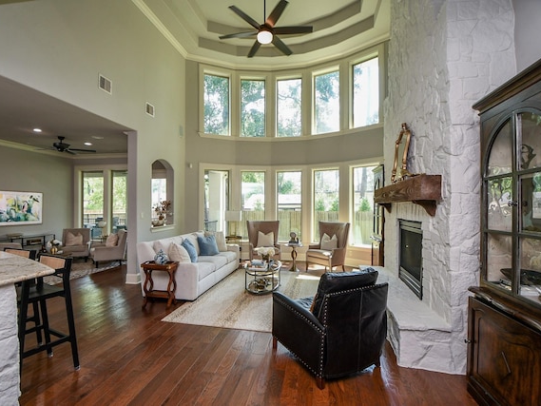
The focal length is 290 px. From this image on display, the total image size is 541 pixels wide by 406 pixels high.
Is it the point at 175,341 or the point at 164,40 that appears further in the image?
the point at 164,40

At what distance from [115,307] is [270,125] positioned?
224 inches

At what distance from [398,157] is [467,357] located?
248cm

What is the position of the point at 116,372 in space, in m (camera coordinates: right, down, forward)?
(-1.34, 1.47, 2.46)

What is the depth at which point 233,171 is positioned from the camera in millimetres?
7800

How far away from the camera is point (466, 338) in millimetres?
2410

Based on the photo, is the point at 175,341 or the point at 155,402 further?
the point at 175,341

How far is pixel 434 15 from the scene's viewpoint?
2833 millimetres

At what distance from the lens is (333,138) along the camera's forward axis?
7.28 meters

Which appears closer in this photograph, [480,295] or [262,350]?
[480,295]

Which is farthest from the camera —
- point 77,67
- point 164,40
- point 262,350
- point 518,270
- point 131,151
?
point 164,40

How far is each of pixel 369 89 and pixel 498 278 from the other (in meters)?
5.60

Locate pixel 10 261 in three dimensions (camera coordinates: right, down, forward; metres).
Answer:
(-1.91, 0.43, 2.05)

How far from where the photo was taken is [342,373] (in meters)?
2.31

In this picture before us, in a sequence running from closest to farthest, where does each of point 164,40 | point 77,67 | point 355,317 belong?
point 355,317 → point 77,67 → point 164,40

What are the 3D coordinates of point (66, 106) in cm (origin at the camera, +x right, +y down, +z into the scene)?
(-295, -138, 405)

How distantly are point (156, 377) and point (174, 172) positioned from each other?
5.24 meters

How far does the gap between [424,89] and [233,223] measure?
5835 millimetres

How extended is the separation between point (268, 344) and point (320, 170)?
529 cm

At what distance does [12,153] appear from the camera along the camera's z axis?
23.2 feet

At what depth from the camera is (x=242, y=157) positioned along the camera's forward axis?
25.7 ft

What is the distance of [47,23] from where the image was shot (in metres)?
3.55

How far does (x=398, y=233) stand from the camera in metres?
4.08
